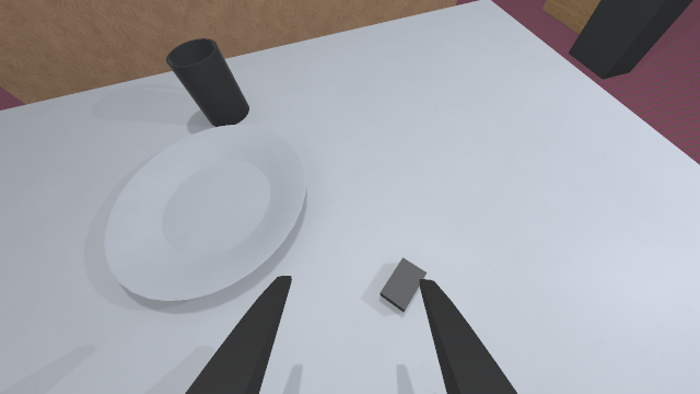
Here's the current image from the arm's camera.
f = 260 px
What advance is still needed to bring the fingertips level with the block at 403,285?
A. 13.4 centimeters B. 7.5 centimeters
B. 7.5 centimeters
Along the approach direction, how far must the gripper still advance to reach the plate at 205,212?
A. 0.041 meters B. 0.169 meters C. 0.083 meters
B. 0.169 meters
